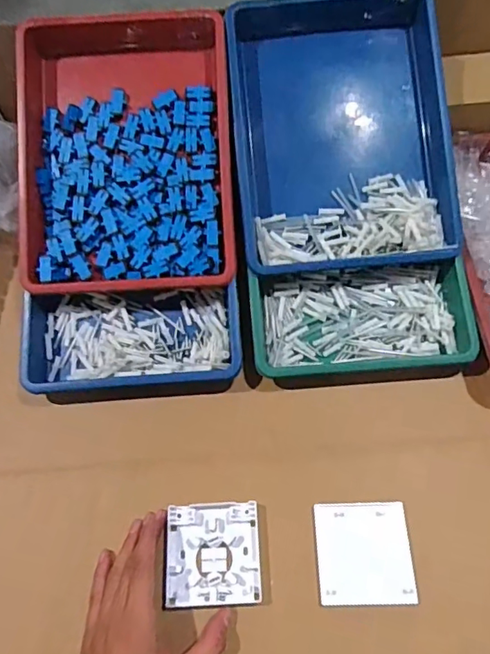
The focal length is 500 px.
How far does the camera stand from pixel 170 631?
0.45 m

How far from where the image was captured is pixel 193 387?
55.7cm

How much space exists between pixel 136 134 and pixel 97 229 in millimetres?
123

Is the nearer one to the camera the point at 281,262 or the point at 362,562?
the point at 362,562

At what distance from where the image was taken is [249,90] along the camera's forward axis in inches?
23.44

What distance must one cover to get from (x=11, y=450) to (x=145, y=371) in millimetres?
163

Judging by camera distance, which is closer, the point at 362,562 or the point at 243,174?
the point at 362,562

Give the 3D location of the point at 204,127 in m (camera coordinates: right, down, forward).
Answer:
(-0.047, -0.235, 0.590)

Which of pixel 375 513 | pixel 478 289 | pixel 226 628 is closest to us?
pixel 226 628

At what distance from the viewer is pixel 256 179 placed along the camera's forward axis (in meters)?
0.59

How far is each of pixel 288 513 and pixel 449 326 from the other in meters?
0.27

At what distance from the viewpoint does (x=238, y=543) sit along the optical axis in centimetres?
48.3

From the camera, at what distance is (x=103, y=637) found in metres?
0.42

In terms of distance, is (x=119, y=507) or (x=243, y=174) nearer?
(x=119, y=507)

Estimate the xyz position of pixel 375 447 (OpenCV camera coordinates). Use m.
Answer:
(0.135, 0.124, 0.524)

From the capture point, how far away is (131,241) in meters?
0.57

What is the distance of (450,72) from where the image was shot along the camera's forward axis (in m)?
0.64

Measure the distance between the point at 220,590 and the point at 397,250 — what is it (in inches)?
15.63

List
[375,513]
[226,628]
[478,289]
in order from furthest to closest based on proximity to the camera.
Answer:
[478,289], [375,513], [226,628]

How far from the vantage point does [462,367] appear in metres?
0.55

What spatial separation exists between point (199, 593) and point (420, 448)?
259 millimetres

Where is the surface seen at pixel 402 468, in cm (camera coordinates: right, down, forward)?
(16.1, 14.4, 51.6)

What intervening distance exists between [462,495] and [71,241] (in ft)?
1.64
